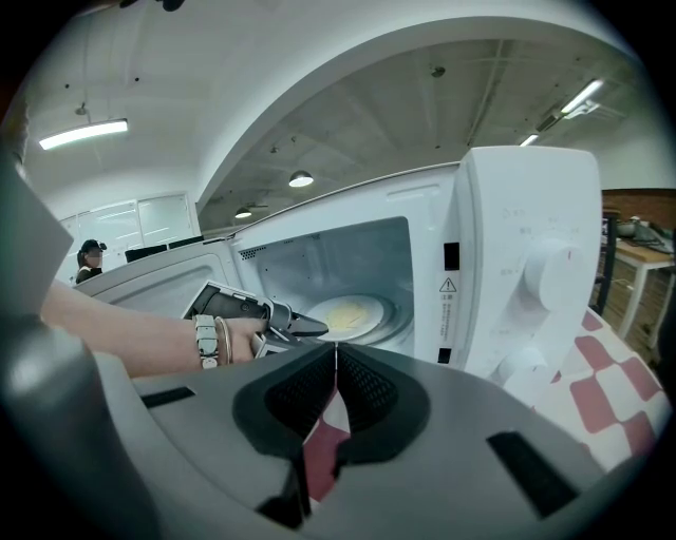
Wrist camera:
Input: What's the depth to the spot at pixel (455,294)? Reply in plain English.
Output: Maybe 0.117 metres.
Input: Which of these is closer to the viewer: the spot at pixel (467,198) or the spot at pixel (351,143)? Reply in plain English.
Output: It looks like the spot at pixel (467,198) is nearer.
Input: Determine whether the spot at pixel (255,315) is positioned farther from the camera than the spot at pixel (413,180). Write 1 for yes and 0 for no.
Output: 1
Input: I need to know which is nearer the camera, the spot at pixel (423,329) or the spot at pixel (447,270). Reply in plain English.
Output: Closer: the spot at pixel (447,270)
